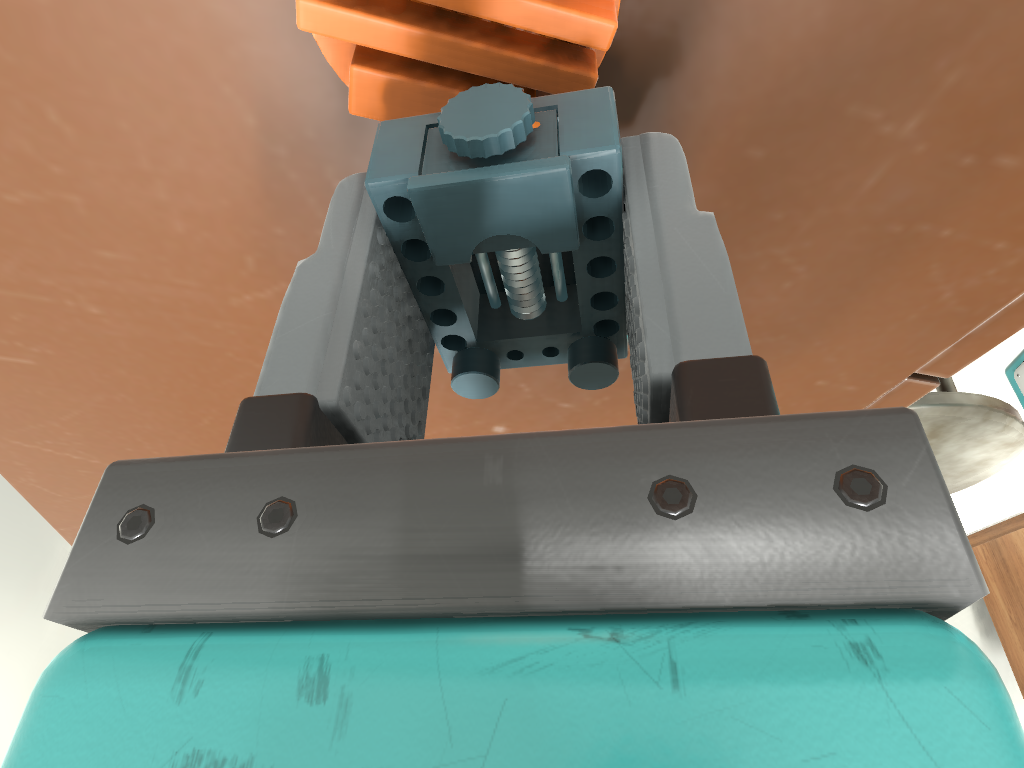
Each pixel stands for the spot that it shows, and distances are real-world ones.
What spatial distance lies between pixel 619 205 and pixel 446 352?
0.05 metres

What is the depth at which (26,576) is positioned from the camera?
0.67 meters

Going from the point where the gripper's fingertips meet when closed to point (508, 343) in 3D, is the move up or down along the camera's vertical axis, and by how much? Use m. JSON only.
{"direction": "down", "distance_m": 0.023}

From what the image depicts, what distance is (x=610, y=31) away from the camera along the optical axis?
0.387 ft

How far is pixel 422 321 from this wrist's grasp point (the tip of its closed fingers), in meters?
0.03

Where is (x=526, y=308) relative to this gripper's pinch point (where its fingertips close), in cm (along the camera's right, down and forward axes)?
(0.2, 1.5, 0.5)

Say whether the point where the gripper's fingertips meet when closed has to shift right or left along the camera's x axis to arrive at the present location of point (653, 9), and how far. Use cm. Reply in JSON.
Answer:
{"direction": "right", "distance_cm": 3.0}

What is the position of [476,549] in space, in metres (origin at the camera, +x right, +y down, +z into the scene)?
(-0.004, 0.017, 0.063)

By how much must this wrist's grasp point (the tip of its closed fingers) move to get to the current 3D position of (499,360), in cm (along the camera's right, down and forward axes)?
(-0.4, 2.6, 1.2)

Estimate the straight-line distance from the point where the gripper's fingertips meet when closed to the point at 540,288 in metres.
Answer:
0.01

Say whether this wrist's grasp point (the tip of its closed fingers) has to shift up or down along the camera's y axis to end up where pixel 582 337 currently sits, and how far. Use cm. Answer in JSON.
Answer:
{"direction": "down", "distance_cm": 2.1}

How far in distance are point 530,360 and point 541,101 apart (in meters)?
0.06

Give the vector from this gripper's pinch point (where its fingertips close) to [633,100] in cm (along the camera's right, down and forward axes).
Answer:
(2.9, -3.8, 2.5)

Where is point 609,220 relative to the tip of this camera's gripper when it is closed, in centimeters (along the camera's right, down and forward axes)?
(1.7, 0.2, -1.6)

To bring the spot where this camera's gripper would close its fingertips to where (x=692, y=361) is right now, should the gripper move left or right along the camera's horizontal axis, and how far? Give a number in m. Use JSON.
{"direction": "right", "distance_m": 0.022}

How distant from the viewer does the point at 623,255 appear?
11.3cm

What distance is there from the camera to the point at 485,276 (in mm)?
131

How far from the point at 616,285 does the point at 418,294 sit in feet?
0.13

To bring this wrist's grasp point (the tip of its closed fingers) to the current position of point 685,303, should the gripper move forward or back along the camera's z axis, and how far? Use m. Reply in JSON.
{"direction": "back", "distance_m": 0.043}

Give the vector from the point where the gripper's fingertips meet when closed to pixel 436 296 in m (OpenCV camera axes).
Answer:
(-0.016, 0.014, -0.004)
